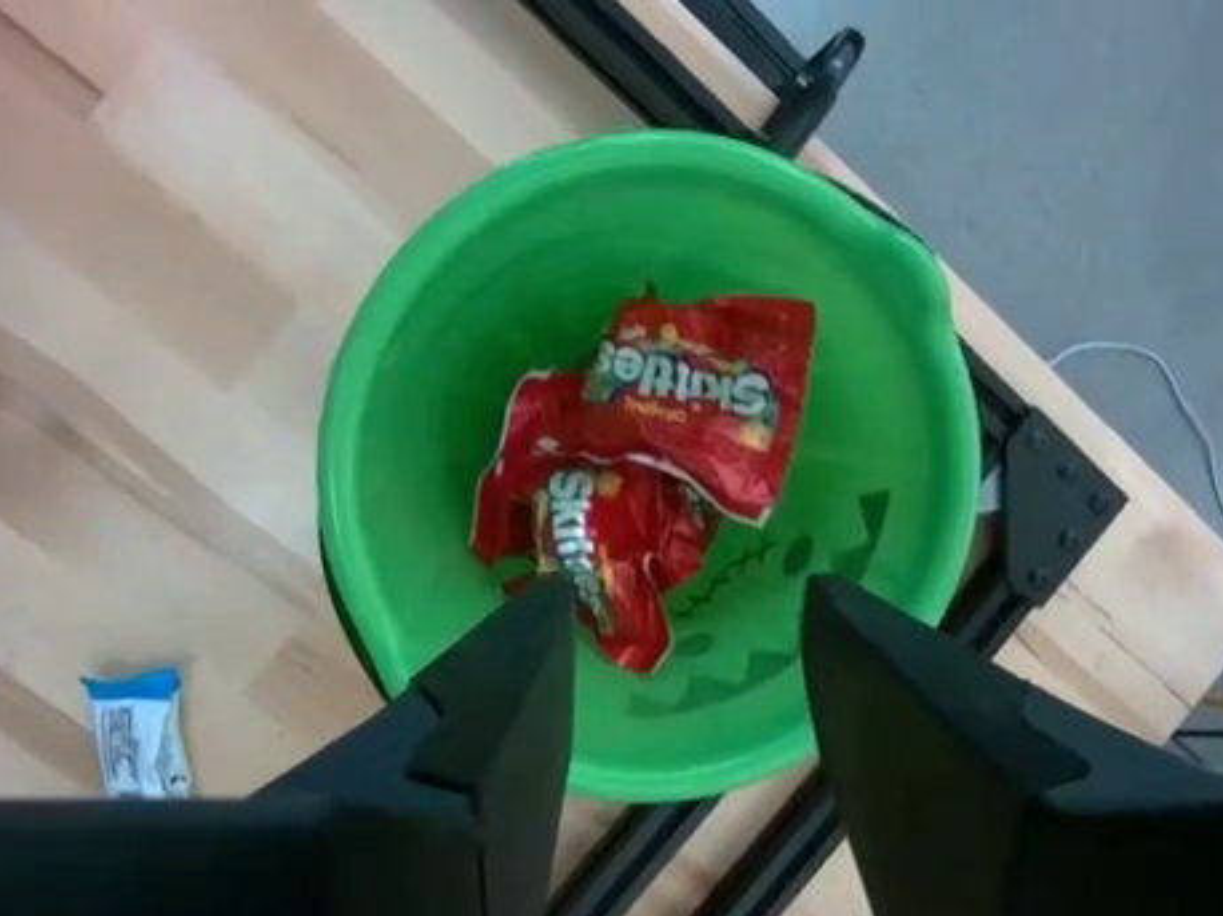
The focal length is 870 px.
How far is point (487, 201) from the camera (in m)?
0.203
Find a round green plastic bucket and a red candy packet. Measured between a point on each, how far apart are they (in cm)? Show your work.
Round green plastic bucket: at (682, 212), depth ≈ 23.9 cm
Red candy packet: at (700, 372), depth ≈ 26.4 cm
Offset in the image plane ≈ 4.2 cm
Depth offset = 26.4 - 23.9 = 2.5 cm
Straight-line distance = sqrt(offset in the image plane^2 + depth offset^2) = sqrt(4.2^2 + 2.5^2) = 4.9 cm
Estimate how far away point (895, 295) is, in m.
0.224
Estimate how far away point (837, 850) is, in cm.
38.0
